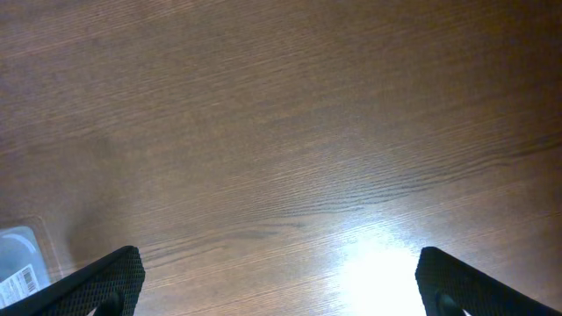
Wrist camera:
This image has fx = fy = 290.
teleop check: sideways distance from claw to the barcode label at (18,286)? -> left 10.7 inches
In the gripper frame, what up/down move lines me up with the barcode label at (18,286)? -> down 6.9 inches
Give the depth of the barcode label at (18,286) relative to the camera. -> 11.6 inches
